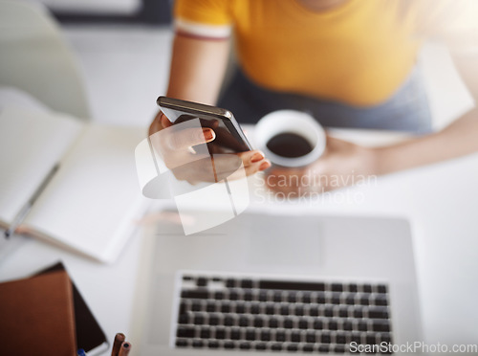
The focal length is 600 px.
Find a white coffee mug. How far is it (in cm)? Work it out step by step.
Location: (293, 127)
Opposite edges: (255, 128), (325, 143)
Size in pixels = √((325 - 255)² + (143 - 128)²) = 72 px
Real size ≈ 8.7 cm
Depth = focal length × real size / size in pixels = 600 × 8.7 / 72 = 72.5 cm
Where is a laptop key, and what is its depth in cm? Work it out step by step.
Location: (292, 285)
Opposite edges: (259, 284), (324, 287)
Size in pixels = √((324 - 259)² + (287 - 284)²) = 65 px
Real size ≈ 8.1 cm
Depth = focal length × real size / size in pixels = 600 × 8.1 / 65 = 74.8 cm
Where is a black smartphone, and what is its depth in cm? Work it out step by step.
Location: (207, 120)
Opposite edges: (158, 98), (251, 147)
Size in pixels = √((251 - 158)² + (147 - 98)²) = 105 px
Real size ≈ 10.2 cm
Depth = focal length × real size / size in pixels = 600 × 10.2 / 105 = 58.3 cm
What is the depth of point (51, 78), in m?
0.899
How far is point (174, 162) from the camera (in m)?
0.638
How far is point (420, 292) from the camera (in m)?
0.758
